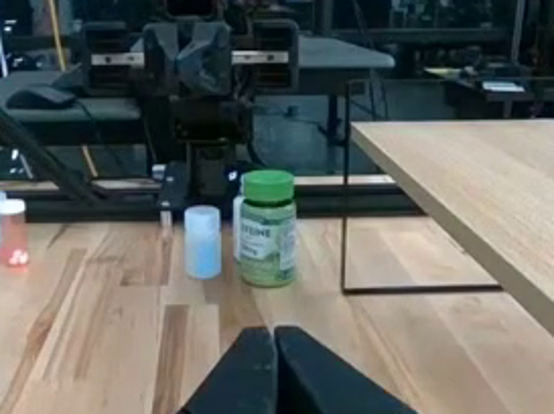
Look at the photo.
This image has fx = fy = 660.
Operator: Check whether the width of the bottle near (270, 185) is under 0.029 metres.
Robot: No.
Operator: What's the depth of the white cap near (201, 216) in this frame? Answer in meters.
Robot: Approx. 0.587 metres.
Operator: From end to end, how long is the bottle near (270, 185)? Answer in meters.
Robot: Approx. 0.099 metres.
